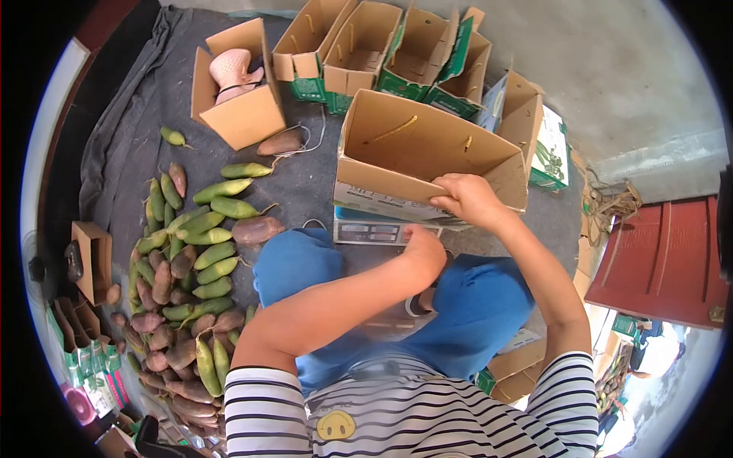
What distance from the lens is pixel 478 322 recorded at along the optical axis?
371 mm

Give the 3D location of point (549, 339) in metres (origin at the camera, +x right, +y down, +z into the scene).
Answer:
(0.259, 0.177, 0.255)

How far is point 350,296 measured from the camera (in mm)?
263

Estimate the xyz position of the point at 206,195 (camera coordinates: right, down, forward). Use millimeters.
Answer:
(-580, -96, 626)

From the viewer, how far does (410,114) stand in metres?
0.403

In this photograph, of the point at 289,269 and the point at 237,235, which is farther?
the point at 237,235

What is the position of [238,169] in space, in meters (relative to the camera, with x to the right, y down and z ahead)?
(-0.462, -0.177, 0.650)

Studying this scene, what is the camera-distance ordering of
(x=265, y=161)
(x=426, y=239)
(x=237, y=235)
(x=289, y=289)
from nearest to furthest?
(x=289, y=289) → (x=426, y=239) → (x=237, y=235) → (x=265, y=161)

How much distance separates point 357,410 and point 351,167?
0.329 meters

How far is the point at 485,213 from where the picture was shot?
1.018 feet

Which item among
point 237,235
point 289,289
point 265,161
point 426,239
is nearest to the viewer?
point 289,289

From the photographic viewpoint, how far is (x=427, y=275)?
0.976ft

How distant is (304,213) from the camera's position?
71.9cm

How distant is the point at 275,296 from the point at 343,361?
7.73 inches

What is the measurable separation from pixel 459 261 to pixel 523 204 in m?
0.261

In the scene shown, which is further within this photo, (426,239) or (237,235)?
(237,235)

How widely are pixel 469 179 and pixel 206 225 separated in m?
0.767

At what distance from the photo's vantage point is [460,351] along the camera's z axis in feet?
1.260

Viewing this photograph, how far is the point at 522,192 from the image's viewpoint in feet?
1.334

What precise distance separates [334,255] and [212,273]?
0.584 meters

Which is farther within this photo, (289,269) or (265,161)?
(265,161)

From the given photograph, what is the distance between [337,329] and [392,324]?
535 mm

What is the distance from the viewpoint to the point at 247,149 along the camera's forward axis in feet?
2.316
